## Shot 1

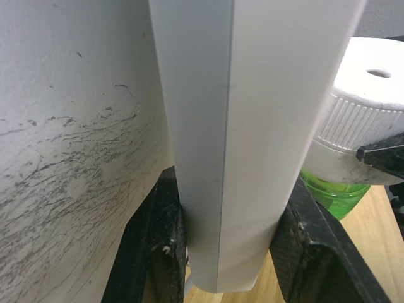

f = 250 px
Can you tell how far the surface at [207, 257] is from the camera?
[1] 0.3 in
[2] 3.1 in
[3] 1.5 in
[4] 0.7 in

[2] 3.1 in

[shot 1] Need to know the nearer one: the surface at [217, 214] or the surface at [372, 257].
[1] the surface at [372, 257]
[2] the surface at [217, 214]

[2] the surface at [217, 214]

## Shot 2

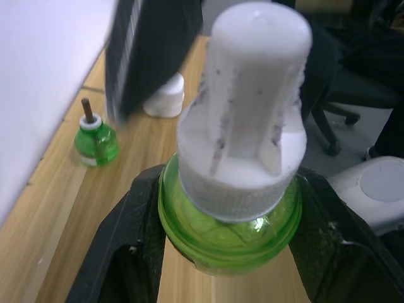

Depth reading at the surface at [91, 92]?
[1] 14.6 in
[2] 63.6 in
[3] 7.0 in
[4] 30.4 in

[1] 14.6 in

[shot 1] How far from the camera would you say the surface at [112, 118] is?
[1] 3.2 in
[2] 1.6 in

[1] 3.2 in

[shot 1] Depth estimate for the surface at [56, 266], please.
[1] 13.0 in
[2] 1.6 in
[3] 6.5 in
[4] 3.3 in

[4] 3.3 in

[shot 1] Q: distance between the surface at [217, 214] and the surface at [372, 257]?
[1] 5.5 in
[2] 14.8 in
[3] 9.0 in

[2] 14.8 in

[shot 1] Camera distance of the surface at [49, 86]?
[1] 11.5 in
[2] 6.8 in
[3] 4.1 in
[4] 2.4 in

[4] 2.4 in

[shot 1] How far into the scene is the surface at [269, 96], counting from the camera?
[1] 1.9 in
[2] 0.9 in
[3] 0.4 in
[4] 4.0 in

[1] 1.9 in

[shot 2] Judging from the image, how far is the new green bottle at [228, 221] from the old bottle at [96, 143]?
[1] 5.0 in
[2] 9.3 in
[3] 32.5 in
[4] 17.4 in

[2] 9.3 in

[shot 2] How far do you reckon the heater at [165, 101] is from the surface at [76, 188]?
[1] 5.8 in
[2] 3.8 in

[1] 5.8 in

